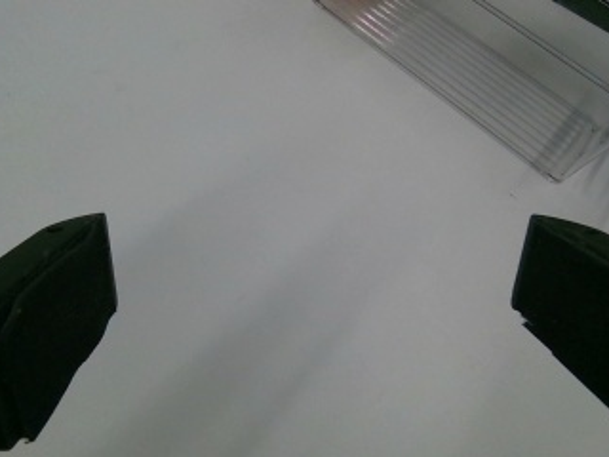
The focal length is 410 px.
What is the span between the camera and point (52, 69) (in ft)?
0.84

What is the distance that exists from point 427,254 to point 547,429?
11.0 cm

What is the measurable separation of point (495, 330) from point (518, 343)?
0.01 m

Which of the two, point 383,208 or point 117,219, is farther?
point 383,208

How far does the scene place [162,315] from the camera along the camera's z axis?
0.20 m

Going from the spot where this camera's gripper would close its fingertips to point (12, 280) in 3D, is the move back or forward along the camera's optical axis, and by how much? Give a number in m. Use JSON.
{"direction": "back", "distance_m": 0.051}

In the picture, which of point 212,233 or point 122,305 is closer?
point 122,305

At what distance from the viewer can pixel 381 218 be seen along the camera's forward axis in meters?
0.26

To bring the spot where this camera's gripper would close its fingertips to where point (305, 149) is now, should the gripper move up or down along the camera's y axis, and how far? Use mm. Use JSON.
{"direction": "up", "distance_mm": 54}

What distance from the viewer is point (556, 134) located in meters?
0.34

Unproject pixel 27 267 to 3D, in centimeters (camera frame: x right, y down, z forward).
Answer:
(-4.5, 0.6, 6.5)

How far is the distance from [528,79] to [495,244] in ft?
0.60

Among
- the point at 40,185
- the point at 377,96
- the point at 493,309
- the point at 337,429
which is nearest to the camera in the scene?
the point at 337,429

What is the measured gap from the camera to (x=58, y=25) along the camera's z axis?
0.28 m

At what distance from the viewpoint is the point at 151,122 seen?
0.838ft

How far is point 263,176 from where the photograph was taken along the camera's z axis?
256 millimetres

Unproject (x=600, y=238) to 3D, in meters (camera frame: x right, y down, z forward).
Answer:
(0.056, 0.002, 0.080)

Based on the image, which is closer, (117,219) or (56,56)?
(117,219)

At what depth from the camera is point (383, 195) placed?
27.0 cm

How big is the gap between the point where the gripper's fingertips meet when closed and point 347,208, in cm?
14.9

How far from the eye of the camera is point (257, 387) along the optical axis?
196mm

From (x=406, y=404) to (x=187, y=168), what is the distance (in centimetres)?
17.8

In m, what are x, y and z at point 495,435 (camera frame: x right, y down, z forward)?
(0.097, 0.105, 0.212)

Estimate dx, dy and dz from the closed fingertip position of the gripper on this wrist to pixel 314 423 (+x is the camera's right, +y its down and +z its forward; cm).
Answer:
(0.0, 9.0, 8.3)

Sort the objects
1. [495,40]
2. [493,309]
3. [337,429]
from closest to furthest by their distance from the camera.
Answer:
1. [337,429]
2. [493,309]
3. [495,40]

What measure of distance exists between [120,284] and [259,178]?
101 mm

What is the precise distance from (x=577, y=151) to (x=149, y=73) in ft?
1.08
